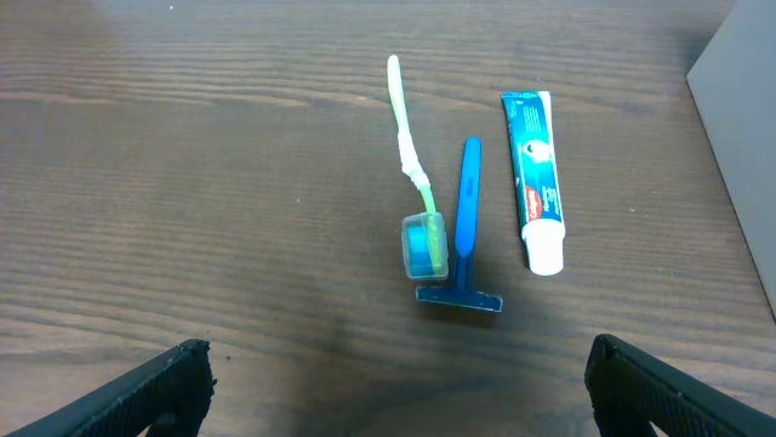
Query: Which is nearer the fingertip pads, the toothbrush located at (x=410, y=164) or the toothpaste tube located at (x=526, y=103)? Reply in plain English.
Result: My pick is the toothbrush.
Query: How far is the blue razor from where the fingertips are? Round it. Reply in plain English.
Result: 0.11 metres from the fingertips.
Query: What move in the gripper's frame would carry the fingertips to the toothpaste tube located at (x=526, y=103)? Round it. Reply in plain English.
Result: It's 0.09 metres right, 0.03 metres up and 0.19 metres forward in the gripper's frame.
